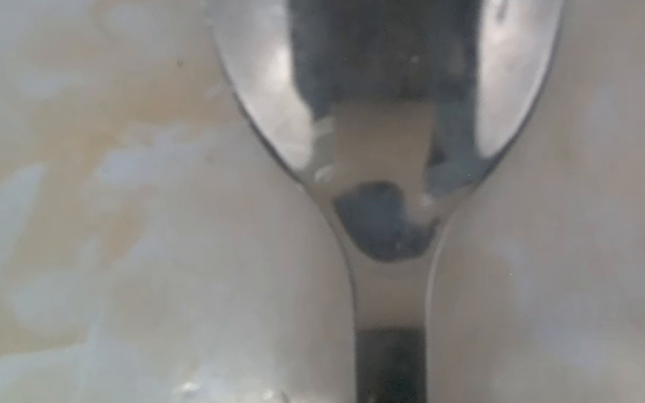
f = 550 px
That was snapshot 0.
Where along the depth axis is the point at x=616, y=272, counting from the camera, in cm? About 8 cm.
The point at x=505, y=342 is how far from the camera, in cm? That's 9 cm.
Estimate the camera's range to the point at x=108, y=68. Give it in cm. That's 8 cm.
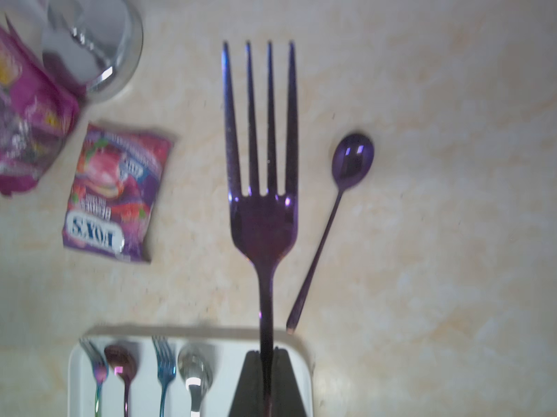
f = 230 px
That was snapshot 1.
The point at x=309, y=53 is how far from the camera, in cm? The depth is 28 cm.
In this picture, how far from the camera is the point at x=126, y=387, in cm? 27 cm, roughly.
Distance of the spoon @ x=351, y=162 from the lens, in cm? Roughly 25 cm from the viewpoint.
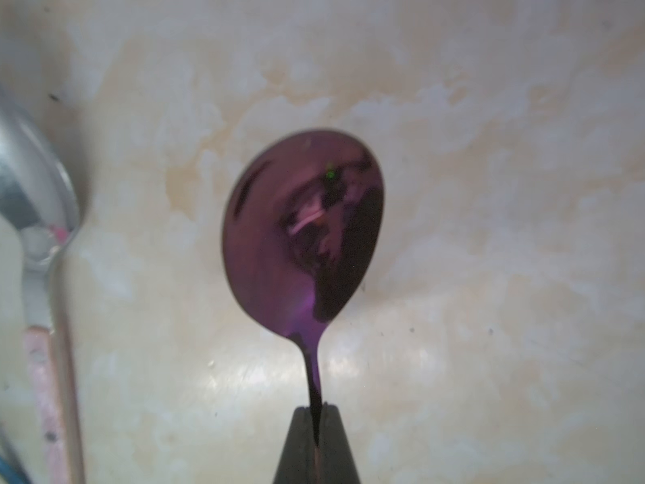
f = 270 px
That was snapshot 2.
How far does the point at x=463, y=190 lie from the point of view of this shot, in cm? Looks like 10 cm.
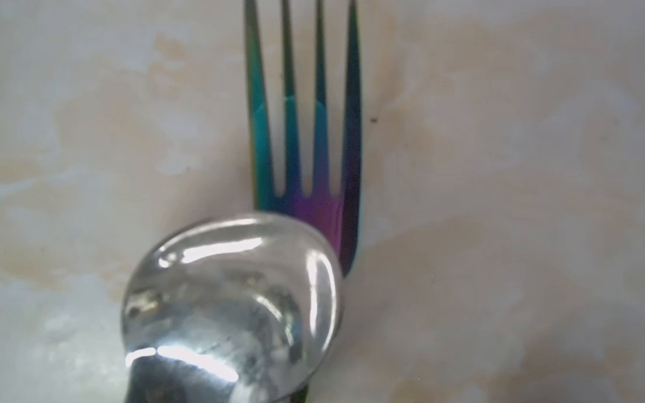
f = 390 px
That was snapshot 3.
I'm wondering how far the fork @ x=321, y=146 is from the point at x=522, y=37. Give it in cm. The distance is about 5 cm.
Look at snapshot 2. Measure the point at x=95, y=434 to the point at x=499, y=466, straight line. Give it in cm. Roughly 21 cm in a straight line.
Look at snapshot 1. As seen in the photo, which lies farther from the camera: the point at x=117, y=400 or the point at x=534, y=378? The point at x=117, y=400 is the farther one.
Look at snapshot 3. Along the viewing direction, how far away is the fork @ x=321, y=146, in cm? 9 cm from the camera.
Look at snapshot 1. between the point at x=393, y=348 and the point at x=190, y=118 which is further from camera The point at x=190, y=118 is further away.
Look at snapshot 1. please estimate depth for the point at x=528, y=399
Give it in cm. The camera is 22 cm from the point at x=528, y=399.
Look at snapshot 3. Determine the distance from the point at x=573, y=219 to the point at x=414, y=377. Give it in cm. roughly 5 cm
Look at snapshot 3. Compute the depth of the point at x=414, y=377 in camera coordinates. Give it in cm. Roughly 10 cm.
